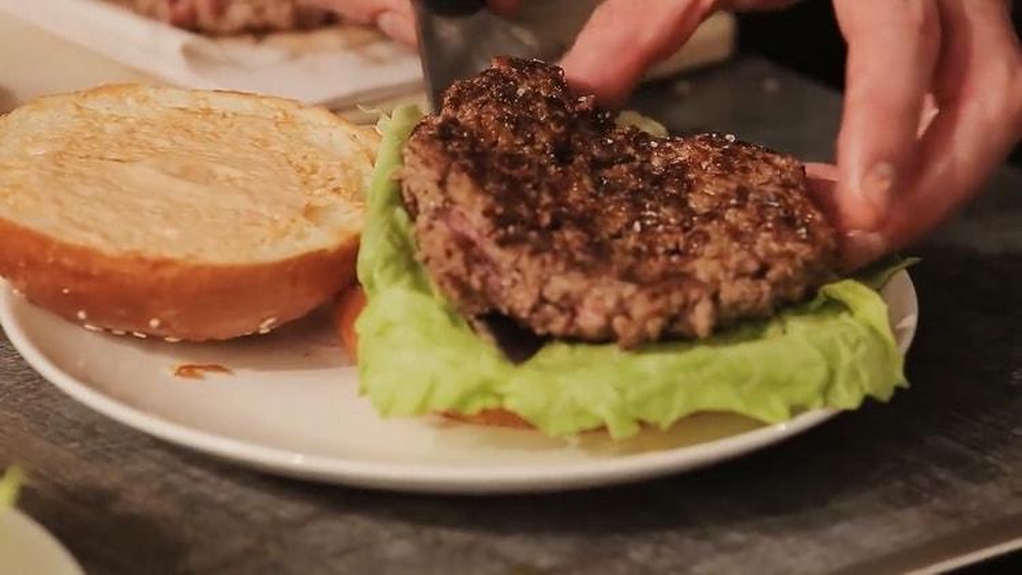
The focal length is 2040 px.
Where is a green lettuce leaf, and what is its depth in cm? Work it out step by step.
Location: (601, 374)
Edge pixels: (360, 316), (904, 382)
Size in the image = sqrt((904 - 360)**2 + (382 - 316)**2) = 548 px
Physical size ~ 13.6 cm
Depth = focal length * physical size / size in the image = 2040 * 13.6 / 548 = 50.6 cm
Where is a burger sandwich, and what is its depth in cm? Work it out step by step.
Location: (598, 271)
Edge pixels: (365, 230), (889, 324)
Size in the image = sqrt((889 - 365)**2 + (324 - 230)**2) = 532 px
Physical size ~ 13.4 cm
Depth = focal length * physical size / size in the image = 2040 * 13.4 / 532 = 51.4 cm
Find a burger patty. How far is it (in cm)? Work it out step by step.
Location: (601, 214)
Edge pixels: (401, 173), (834, 267)
Size in the image = sqrt((834 - 401)**2 + (267 - 173)**2) = 443 px
Physical size ~ 11.4 cm
Depth = focal length * physical size / size in the image = 2040 * 11.4 / 443 = 52.5 cm
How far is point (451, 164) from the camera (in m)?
0.529
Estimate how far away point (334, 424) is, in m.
0.529
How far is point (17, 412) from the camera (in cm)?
55.5
